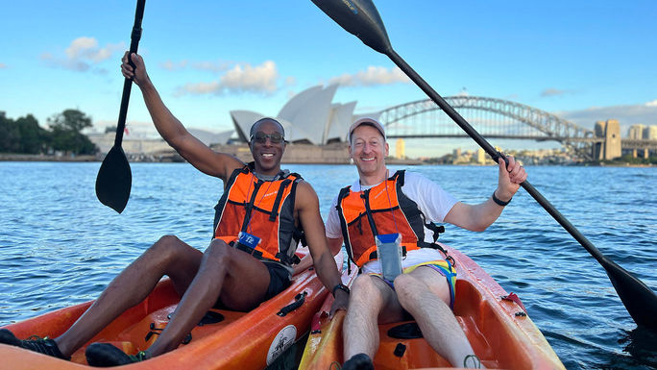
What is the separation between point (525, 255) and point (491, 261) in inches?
28.2

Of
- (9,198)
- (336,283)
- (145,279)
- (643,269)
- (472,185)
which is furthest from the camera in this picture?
(472,185)

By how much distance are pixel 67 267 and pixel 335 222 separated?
4515 mm

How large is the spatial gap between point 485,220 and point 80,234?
7928 millimetres

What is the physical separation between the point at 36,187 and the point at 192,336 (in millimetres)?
19649

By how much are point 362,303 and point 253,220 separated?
99 centimetres

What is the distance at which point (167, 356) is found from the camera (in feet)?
6.82

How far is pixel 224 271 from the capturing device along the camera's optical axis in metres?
2.45

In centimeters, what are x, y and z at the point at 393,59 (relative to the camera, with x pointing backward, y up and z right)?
(-345, 92, 47)

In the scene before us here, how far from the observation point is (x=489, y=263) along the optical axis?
20.8 ft

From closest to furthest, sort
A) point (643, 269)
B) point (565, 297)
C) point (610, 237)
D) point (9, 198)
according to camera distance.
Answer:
point (565, 297) → point (643, 269) → point (610, 237) → point (9, 198)

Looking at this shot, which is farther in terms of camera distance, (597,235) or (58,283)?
(597,235)

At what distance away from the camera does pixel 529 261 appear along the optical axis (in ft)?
21.0

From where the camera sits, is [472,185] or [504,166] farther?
[472,185]

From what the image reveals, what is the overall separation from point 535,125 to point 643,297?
263ft

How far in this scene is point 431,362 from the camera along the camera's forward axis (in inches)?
100.0

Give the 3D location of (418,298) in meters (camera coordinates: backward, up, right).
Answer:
(-2.31, -0.55, 0.44)

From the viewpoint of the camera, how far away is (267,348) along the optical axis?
275 cm

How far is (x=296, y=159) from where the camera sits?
58.8 metres

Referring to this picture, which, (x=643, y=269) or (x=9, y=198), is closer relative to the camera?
(x=643, y=269)

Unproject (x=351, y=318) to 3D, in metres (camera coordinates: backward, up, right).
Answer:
(-2.31, -0.65, 0.11)

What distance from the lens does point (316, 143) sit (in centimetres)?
5731

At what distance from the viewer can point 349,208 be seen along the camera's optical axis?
3037mm
